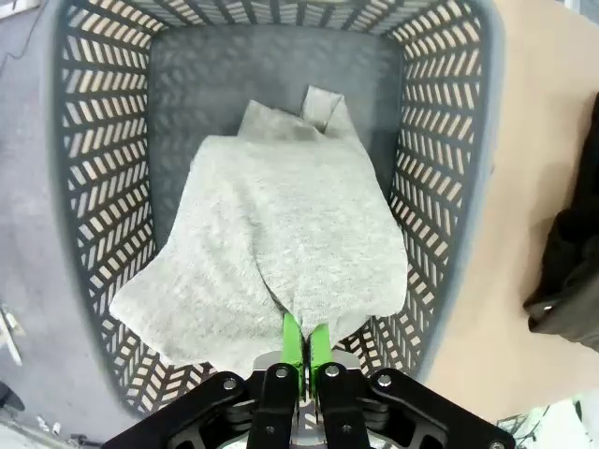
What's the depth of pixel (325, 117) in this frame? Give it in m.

That's 0.240m.

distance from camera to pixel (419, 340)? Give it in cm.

20.1cm from the camera.

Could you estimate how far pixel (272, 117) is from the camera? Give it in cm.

Roughly 23.8cm from the viewpoint.

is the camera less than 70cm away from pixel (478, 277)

Yes

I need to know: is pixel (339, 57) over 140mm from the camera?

Yes

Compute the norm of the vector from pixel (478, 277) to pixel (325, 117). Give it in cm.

I'd say 23.0cm.

